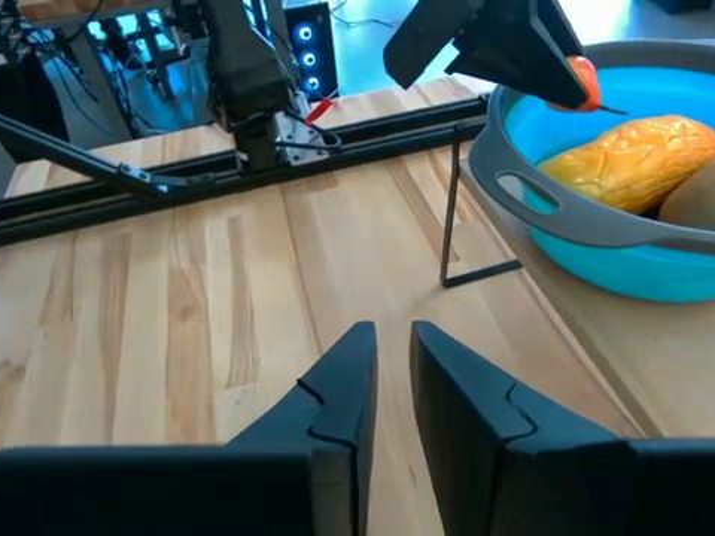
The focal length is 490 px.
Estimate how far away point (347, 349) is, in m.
0.090
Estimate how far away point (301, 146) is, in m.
0.621
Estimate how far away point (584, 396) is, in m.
0.393
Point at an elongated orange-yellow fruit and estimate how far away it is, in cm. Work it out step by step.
Pixel: (629, 168)
Edges: (618, 127), (656, 206)
Size in pixels = √((656 - 618)² + (206 - 127)²) = 88 px
Actual size ≈ 5.4 cm
Distance from the camera = focal length · actual size / size in pixels = 490 · 5.4 / 88 = 30.1 cm
